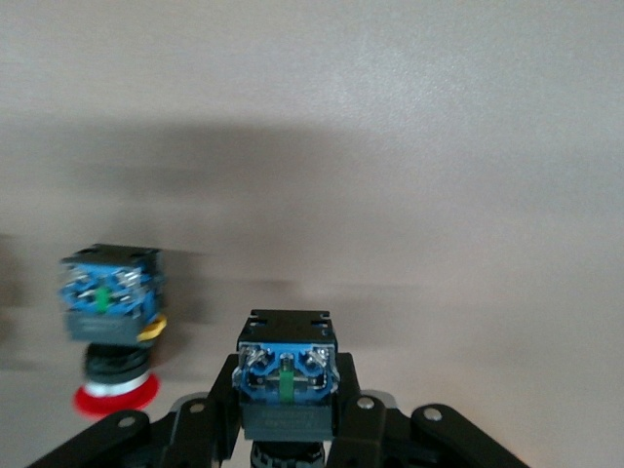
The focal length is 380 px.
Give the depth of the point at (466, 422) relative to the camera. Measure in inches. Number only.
4.1
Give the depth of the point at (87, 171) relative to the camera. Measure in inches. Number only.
7.0
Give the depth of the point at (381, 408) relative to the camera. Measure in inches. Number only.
4.5
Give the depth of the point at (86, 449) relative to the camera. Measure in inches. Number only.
3.8
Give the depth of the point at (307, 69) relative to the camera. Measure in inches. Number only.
6.6
